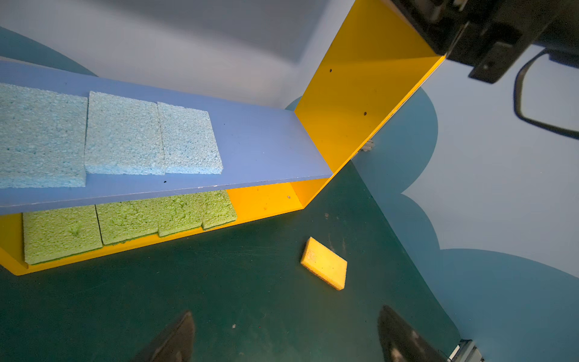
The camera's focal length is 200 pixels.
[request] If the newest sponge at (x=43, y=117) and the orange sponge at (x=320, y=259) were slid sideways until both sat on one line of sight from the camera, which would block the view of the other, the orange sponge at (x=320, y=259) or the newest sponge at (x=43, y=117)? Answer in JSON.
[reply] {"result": "the newest sponge"}
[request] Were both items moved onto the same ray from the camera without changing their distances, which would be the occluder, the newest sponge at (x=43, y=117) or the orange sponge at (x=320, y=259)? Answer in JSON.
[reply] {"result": "the newest sponge"}
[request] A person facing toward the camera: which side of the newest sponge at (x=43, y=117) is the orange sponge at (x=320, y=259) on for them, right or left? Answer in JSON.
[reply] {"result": "left"}
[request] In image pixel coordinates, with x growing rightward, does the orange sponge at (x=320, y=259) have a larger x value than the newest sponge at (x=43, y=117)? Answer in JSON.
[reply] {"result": "yes"}
